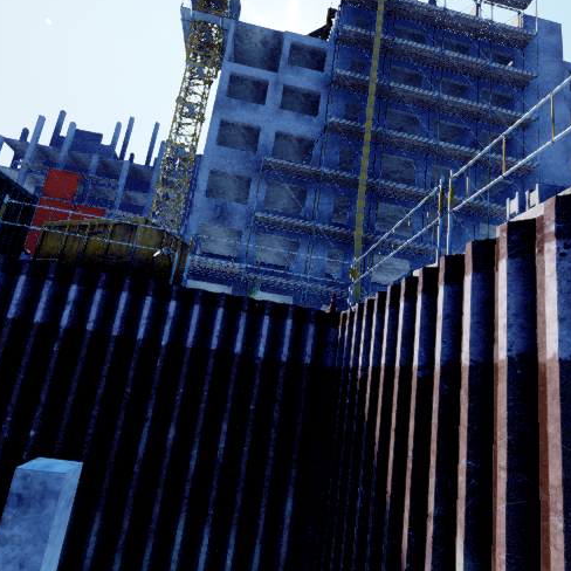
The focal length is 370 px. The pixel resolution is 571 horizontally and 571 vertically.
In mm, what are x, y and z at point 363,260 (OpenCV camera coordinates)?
(5368, -1726, 25959)

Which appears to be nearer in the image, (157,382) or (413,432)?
(413,432)

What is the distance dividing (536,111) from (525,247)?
36.4m

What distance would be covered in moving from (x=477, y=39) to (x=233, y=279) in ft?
95.4

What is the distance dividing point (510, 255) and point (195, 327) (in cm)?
605

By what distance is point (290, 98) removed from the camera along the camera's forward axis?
30.3 m

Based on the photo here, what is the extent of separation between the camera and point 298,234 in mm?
25691

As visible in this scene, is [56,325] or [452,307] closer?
[452,307]

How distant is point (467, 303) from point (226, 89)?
28.4 meters

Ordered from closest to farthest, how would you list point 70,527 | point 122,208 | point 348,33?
point 70,527, point 348,33, point 122,208

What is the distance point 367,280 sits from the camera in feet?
84.3

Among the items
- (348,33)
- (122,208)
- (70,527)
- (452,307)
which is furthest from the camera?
(122,208)

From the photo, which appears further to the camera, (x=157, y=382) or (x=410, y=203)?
(x=410, y=203)

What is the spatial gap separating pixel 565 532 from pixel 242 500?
6.13m

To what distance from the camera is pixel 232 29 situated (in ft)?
94.6

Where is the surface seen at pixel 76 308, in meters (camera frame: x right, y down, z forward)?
(-4.27, 0.47, 7.61)

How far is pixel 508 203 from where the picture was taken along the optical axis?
325 inches

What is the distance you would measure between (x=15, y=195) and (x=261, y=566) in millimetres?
11150

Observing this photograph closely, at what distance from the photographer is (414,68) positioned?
30402 millimetres

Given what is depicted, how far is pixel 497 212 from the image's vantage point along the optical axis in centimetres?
2744

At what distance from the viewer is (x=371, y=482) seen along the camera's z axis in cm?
545

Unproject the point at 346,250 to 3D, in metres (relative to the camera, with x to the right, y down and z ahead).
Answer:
(4.23, -2.37, 25.95)

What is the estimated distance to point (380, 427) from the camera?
525 centimetres
